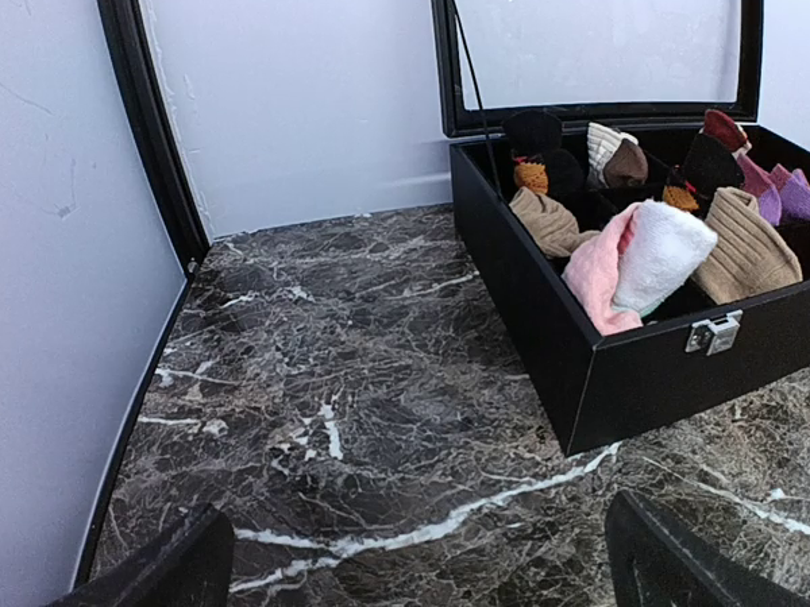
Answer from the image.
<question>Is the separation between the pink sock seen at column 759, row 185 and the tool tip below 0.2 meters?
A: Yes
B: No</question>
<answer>B</answer>
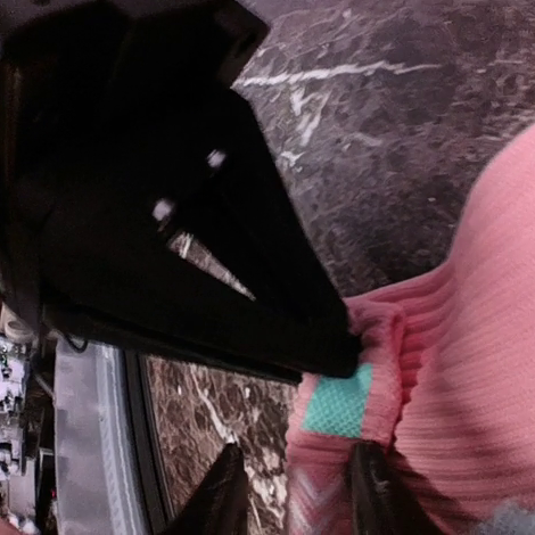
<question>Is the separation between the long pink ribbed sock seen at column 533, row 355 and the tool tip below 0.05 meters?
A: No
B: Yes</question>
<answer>A</answer>
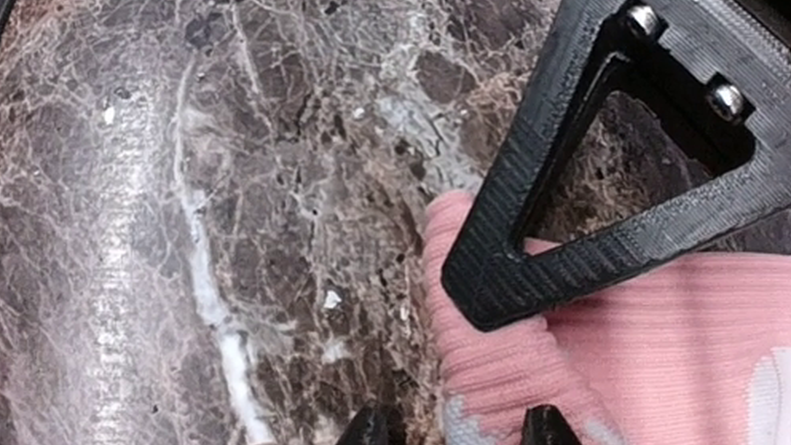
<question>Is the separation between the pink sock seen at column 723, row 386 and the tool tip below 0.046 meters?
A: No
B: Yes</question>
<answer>A</answer>
